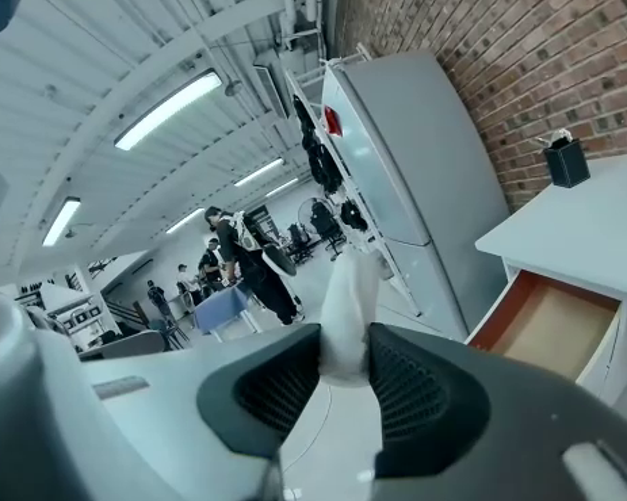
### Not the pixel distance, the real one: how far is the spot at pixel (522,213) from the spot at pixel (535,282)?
Straight line: 20.7 cm.

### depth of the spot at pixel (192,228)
Approximately 452.0 cm.

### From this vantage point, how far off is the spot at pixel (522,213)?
Maybe 37.8 cm.

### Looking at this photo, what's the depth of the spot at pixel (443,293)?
79.6 cm or so.

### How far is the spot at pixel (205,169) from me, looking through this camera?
It's about 367.0 cm away.

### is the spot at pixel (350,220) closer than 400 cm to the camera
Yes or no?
yes

